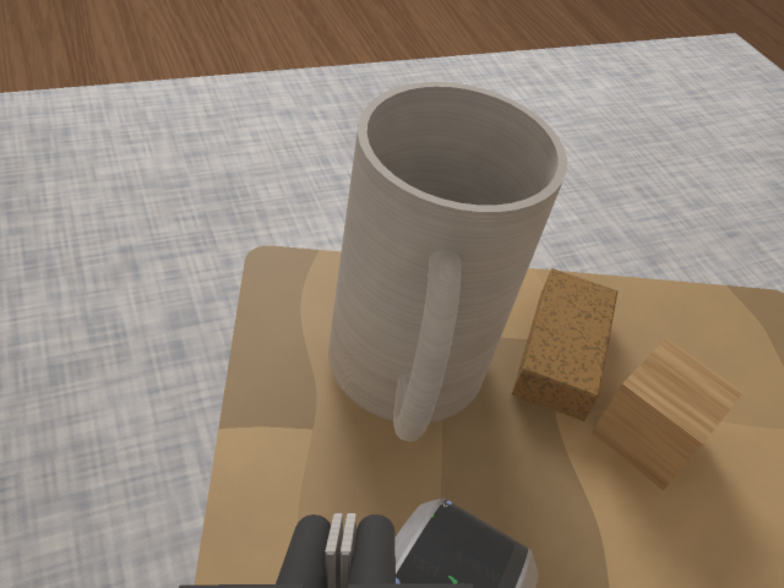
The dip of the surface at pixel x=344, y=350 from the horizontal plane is 90°.
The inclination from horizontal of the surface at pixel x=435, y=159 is 90°.
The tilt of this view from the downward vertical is 43°.
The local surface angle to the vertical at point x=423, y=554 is 76°.
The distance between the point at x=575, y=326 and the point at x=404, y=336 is 97 millimeters.
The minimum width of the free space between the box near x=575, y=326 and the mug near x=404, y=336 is 13 millimeters.
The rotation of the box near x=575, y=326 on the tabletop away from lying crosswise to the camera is 71°.
